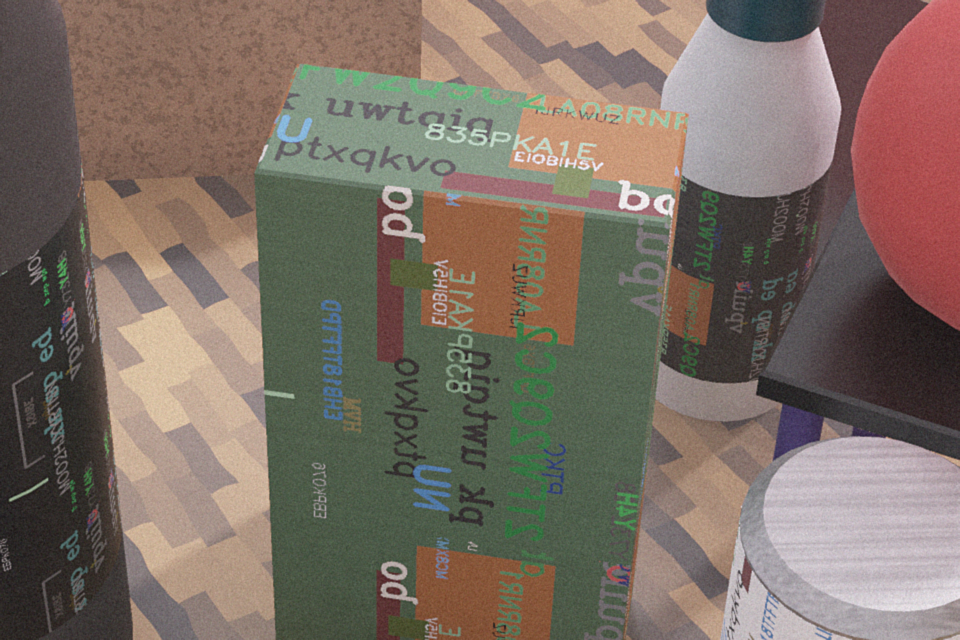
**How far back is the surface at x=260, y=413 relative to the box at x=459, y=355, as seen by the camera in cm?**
14.8

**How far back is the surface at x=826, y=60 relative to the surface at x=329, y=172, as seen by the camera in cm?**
11.7

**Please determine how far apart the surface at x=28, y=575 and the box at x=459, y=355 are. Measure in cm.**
11.1

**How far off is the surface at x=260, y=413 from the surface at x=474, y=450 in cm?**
14.3

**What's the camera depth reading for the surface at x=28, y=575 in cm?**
50.6

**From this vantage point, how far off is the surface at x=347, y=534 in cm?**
53.1

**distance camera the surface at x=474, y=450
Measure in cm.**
50.5

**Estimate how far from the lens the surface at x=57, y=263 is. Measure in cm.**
46.4

